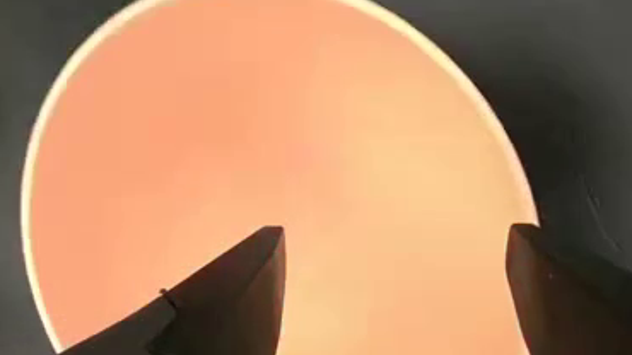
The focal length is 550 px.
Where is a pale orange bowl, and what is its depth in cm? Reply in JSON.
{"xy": [258, 106], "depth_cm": 19.0}
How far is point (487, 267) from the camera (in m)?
0.177
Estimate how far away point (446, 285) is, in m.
0.187
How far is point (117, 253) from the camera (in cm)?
19.1
